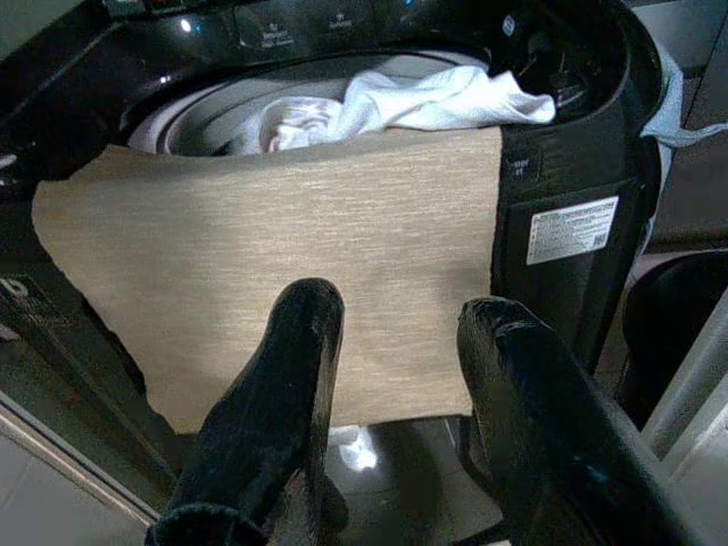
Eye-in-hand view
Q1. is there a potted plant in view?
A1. No, there isn't one.

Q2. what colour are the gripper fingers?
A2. The gripper fingers are black.

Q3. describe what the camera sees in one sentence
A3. Two black gripper fingers are in front of a tan sheet hanging over the front of a black machine with a round opening, which has white cloth at its rim.

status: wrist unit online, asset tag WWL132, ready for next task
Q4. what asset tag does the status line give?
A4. The asset tag is WWL132.

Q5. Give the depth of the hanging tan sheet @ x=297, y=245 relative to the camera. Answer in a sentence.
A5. The hanging tan sheet @ x=297, y=245 has a depth from the camera of 320 mm.

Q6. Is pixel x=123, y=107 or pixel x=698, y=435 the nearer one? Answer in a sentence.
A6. Of pixel x=123, y=107 and pixel x=698, y=435, the one in front from the camera's view is pixel x=698, y=435.

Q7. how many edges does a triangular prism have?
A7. Nine edges

